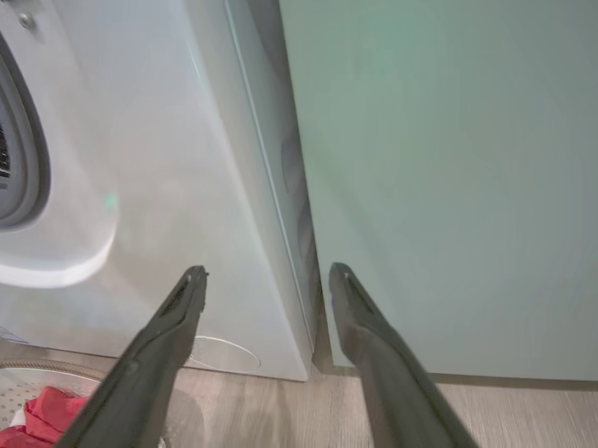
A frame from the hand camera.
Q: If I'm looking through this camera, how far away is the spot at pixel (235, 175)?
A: About 0.18 m.
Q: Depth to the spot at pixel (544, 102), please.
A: About 0.14 m.
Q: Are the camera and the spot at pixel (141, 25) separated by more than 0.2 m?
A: No.
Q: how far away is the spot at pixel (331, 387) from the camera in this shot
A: About 0.43 m.
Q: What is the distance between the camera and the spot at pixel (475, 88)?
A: About 0.14 m.
